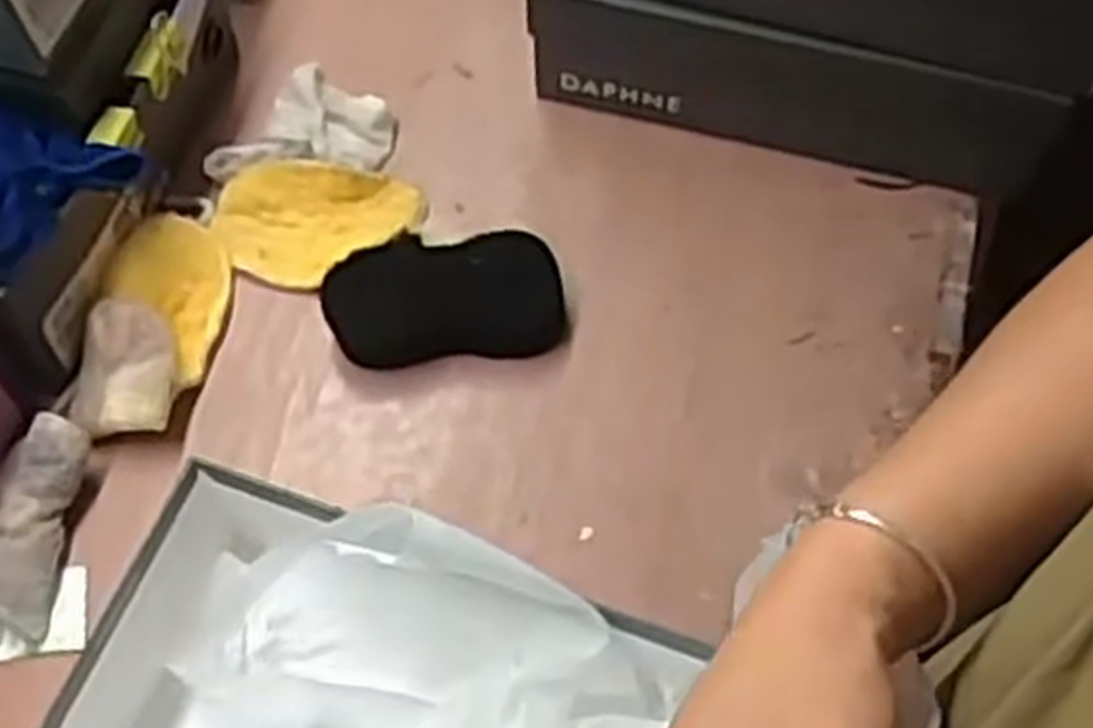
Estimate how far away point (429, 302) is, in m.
0.729
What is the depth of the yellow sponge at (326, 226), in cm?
76.5
